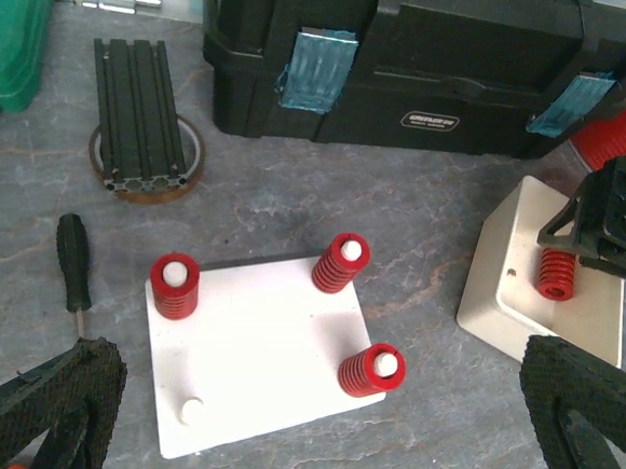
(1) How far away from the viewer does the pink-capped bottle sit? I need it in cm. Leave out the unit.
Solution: Can't see any pink-capped bottle
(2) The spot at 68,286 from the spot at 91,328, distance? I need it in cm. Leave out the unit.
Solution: 3.3
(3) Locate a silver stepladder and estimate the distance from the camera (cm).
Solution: Silver stepladder not visible
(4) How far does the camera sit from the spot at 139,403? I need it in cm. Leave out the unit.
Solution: 28.7
